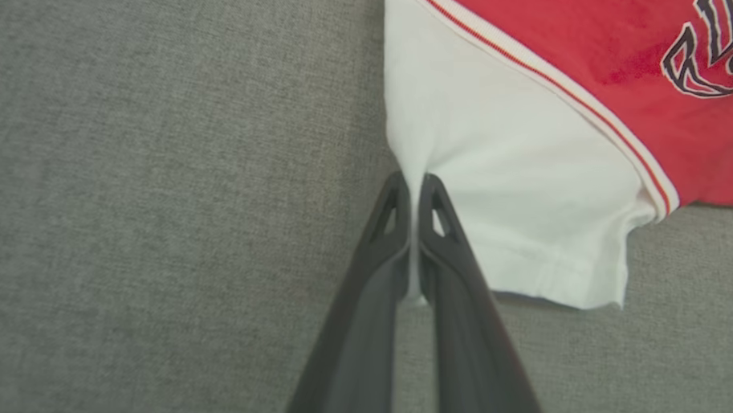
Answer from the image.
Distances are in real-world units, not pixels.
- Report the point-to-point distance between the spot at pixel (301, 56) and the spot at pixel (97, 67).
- 2.7 in
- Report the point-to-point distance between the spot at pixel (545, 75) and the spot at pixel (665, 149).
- 2.7 in
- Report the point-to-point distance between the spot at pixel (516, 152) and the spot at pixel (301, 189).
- 3.4 in
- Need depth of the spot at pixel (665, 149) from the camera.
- 6.8 in
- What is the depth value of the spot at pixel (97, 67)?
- 5.2 in
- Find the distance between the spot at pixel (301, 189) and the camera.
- 5.5 in
